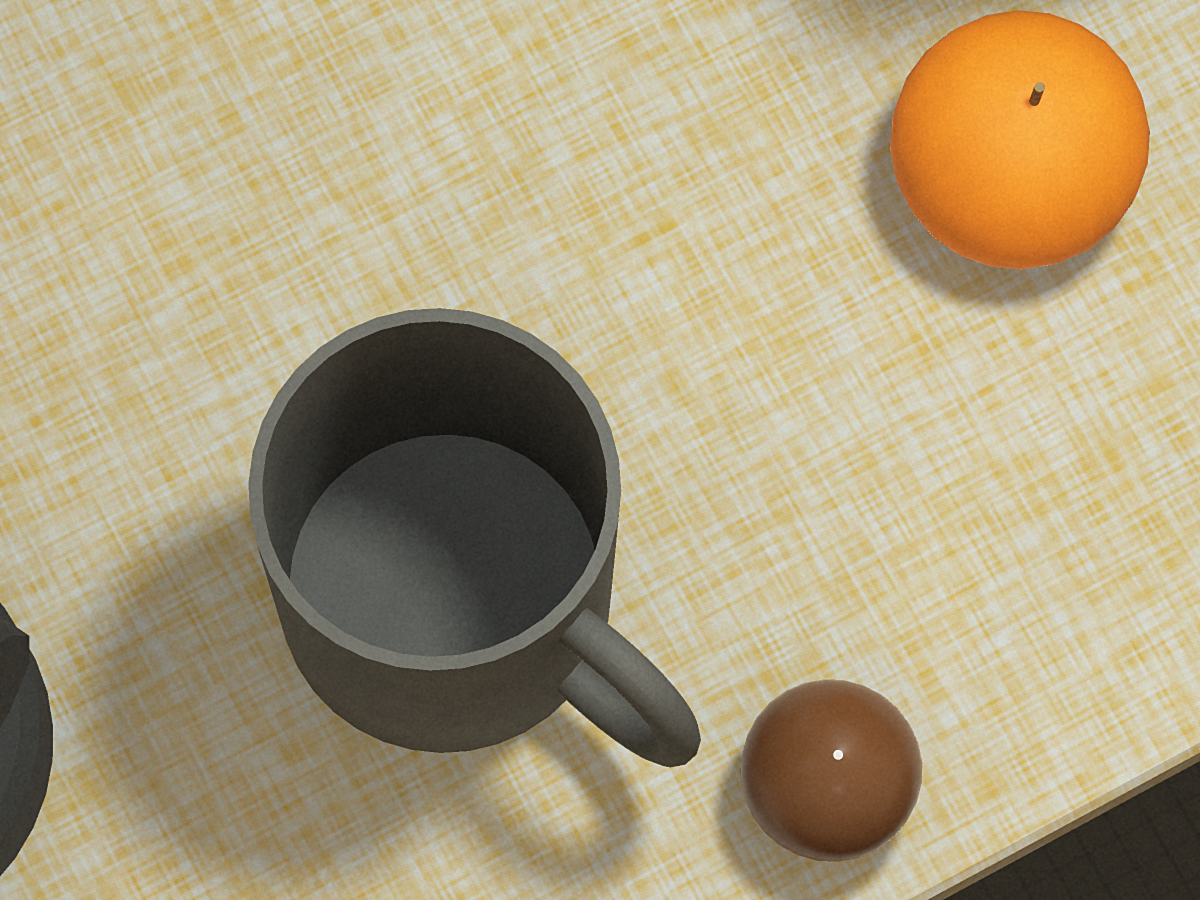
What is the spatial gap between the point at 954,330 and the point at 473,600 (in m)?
0.138

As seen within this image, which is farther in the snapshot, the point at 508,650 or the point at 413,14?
the point at 413,14

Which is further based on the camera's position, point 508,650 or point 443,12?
point 443,12

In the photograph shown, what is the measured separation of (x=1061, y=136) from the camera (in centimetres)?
92.9

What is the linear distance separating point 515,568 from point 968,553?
0.111 meters

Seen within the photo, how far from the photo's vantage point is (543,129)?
987mm

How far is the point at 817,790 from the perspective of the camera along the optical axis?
0.906 m

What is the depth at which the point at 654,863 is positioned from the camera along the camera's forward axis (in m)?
0.942

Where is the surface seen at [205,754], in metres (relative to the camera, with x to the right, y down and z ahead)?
(-0.095, 0.073, 0.947)

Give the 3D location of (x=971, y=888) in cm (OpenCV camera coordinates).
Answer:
(15.7, 18.6, 166.4)

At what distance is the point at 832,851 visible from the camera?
3.002 feet

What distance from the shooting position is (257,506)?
0.854m

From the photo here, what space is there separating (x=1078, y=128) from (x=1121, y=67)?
2.5cm

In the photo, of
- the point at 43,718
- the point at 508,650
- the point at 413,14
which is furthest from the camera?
the point at 413,14

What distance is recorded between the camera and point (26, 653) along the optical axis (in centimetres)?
86.2

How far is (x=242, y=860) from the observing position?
940 mm

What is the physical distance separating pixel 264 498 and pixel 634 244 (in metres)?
0.157
